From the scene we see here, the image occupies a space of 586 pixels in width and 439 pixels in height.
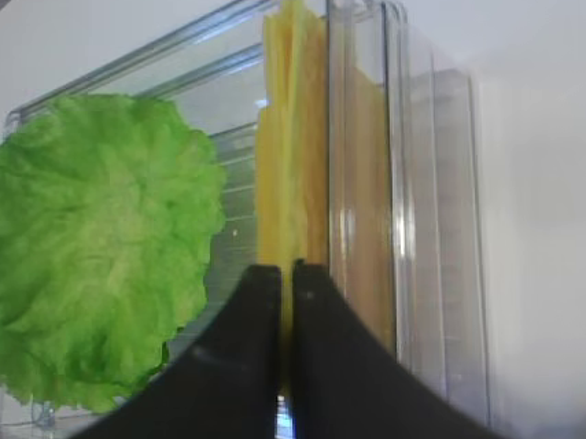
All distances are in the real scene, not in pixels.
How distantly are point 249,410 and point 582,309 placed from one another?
0.138m

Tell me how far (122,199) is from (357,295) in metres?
0.143

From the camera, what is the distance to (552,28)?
0.196 metres

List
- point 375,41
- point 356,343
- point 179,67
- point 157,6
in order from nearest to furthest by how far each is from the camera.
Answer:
point 356,343 < point 375,41 < point 179,67 < point 157,6

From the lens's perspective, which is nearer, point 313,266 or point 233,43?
point 313,266

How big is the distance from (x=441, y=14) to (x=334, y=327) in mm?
162

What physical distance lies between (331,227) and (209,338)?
6.3cm

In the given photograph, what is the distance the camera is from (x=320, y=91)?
15.4cm

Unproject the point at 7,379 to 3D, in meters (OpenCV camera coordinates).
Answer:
(-0.110, 0.062, 0.265)

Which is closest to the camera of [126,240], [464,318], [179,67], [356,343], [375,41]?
[356,343]

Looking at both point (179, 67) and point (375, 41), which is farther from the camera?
point (179, 67)

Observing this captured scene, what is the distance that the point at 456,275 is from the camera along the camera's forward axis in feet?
0.638

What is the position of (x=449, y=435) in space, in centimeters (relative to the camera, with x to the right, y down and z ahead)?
(1.5, 2.1, 6.6)

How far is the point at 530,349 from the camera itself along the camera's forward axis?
0.191 meters

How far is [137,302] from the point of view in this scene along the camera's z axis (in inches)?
10.33

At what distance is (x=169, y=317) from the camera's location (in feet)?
0.812

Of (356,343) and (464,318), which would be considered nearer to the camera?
(356,343)

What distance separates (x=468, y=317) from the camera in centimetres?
19.5

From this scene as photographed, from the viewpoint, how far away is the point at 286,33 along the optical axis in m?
0.151

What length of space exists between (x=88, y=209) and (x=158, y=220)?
34mm

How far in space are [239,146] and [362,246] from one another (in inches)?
4.30

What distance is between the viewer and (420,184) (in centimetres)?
17.7

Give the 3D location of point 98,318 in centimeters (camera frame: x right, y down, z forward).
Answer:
(-7.8, 4.0, 27.2)
